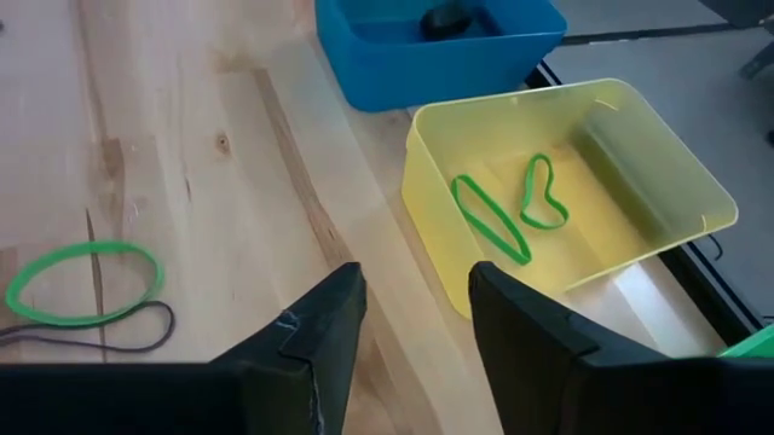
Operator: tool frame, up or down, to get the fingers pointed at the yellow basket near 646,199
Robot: down
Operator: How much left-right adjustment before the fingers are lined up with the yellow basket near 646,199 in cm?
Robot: 18.3 centimetres to the right
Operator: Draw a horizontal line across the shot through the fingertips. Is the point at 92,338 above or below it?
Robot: below
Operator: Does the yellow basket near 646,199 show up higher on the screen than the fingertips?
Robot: yes
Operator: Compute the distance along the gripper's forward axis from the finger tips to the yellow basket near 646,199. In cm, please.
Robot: 17.9 centimetres
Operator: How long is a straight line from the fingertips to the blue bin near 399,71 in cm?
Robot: 20.7 centimetres
